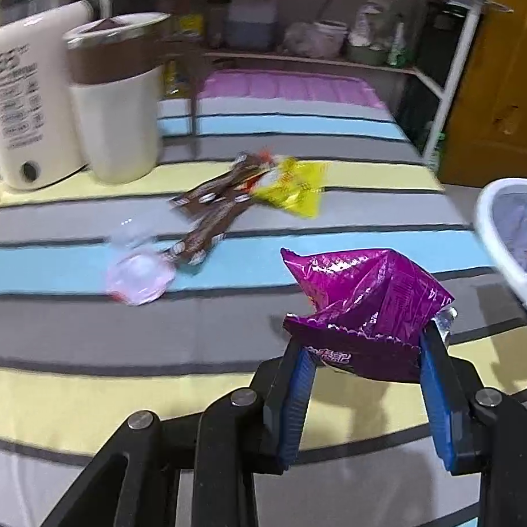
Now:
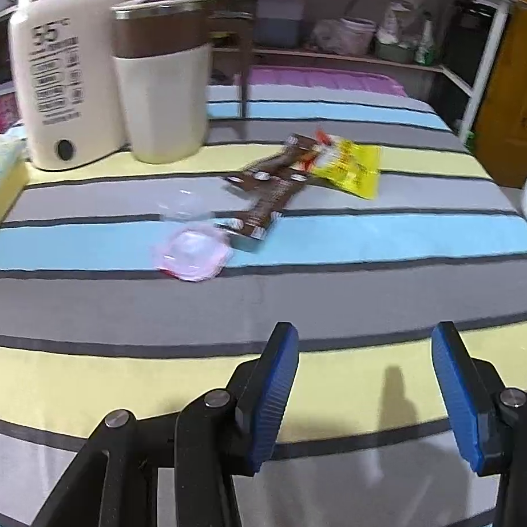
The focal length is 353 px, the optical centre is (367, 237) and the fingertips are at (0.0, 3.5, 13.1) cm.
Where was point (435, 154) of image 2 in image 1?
[386, 167]
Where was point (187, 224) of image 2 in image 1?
[135, 248]
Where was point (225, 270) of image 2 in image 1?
[166, 293]
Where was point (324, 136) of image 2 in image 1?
[268, 155]
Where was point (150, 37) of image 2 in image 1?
[100, 65]
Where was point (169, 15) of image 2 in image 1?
[117, 42]
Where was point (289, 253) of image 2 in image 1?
[229, 275]
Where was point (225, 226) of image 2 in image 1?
[168, 250]
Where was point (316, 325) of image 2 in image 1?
[251, 348]
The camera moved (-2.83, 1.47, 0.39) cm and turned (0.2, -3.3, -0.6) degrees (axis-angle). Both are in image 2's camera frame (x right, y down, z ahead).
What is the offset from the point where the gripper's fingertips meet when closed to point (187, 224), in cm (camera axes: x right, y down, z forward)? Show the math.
Match in image 1: (135, 248)
Lens distortion: too large to triangulate
Depth by eye ≈ 21.3 cm
Right of the camera ≈ -12.0 cm
Down from the camera ≈ -0.9 cm
Offset = (right, down, depth) − fingertips = (-12.0, -0.9, 21.3) − (0.0, 3.5, 13.1) = (-12.0, -4.4, 8.2) cm
Between the fingers? no
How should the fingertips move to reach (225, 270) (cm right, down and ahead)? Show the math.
Match in image 1: (166, 293)
Lens distortion: too large to triangulate
Depth by eye ≈ 19.2 cm
Right of the camera ≈ -8.3 cm
Down from the camera ≈ 1.9 cm
Offset = (right, down, depth) − fingertips = (-8.3, 1.9, 19.2) − (0.0, 3.5, 13.1) = (-8.3, -1.6, 6.1) cm
Between the fingers? no
